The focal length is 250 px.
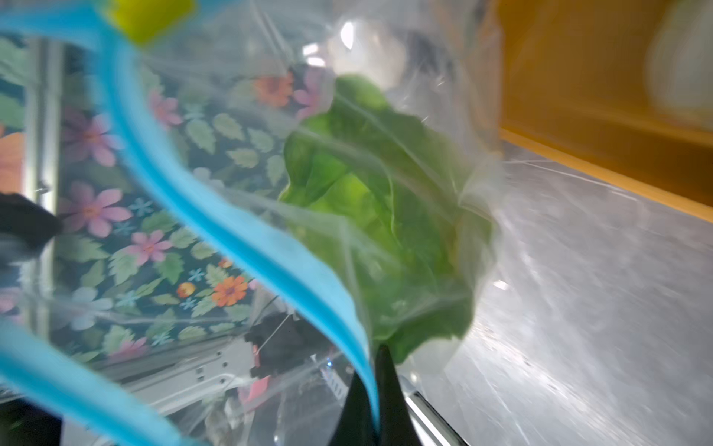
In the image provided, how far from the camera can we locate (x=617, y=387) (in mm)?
224

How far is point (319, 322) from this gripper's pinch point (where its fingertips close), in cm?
3.0

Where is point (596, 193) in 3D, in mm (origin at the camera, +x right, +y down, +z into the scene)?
(219, -21, 239)

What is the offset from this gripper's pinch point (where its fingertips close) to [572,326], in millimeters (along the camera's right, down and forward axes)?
(201, 51, 152)

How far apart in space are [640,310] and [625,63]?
20.7 cm

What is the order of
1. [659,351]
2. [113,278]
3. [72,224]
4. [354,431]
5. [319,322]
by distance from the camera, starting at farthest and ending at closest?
1. [113,278]
2. [72,224]
3. [659,351]
4. [319,322]
5. [354,431]

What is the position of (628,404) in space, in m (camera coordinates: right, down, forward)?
(0.228, 0.155, 0.219)

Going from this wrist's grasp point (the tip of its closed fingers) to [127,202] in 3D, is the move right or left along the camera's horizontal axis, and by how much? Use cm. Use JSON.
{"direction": "left", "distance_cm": 46.8}

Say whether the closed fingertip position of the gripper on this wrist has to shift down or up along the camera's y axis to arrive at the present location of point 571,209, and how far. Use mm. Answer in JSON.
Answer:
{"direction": "up", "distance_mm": 58}

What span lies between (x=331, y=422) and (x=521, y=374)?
29.8cm

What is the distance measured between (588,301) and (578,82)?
7.94 inches

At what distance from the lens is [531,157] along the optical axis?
0.909ft

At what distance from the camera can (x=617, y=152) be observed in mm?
229

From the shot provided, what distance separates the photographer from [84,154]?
0.426 m

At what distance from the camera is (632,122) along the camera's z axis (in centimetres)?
22.2

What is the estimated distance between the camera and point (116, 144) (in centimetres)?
44.7

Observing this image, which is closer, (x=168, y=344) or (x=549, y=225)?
(x=549, y=225)

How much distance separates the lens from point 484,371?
0.981ft

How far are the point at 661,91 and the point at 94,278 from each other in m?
0.859

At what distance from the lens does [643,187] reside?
173 mm

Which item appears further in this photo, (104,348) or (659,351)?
(104,348)

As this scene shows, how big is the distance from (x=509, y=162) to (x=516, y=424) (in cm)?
27.3

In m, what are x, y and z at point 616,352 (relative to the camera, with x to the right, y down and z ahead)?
(0.224, 0.114, 0.225)

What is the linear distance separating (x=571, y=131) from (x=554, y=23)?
112 mm

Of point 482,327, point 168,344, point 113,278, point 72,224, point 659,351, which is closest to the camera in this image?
point 659,351

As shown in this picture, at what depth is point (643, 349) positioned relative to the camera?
0.703 feet

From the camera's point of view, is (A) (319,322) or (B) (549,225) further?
(B) (549,225)
